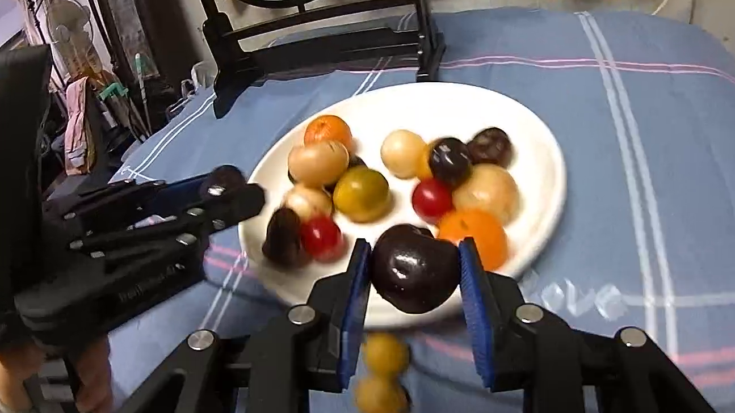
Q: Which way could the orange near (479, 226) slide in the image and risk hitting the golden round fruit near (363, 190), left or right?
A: Left.
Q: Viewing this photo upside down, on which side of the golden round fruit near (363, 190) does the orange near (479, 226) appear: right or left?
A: Left.
